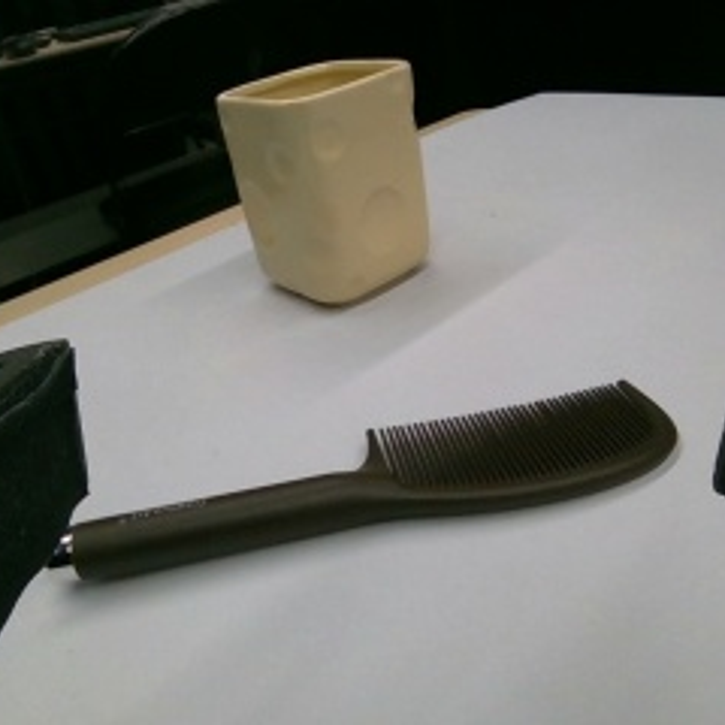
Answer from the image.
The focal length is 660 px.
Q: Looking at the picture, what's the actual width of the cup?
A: 3.8 inches
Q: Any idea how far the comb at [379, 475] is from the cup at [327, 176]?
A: 6.1 inches
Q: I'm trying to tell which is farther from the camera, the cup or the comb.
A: The cup
